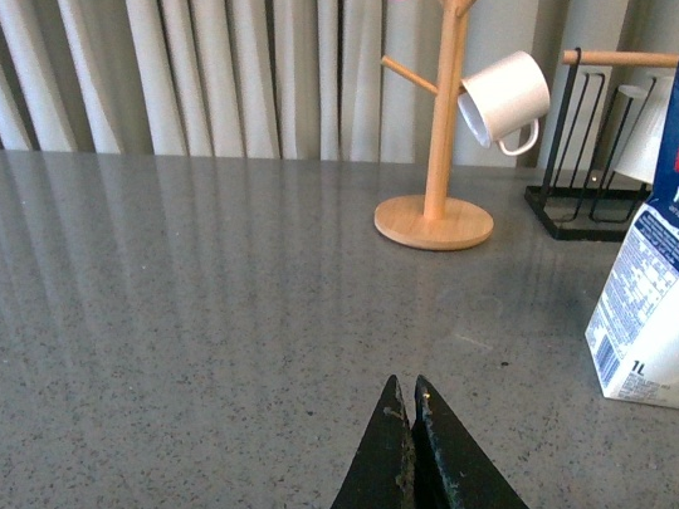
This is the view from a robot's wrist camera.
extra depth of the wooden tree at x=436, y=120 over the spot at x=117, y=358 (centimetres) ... 15.0
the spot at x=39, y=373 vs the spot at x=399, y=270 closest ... spot at x=39, y=373
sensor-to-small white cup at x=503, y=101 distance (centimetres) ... 45.9
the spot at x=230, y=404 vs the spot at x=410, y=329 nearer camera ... spot at x=230, y=404
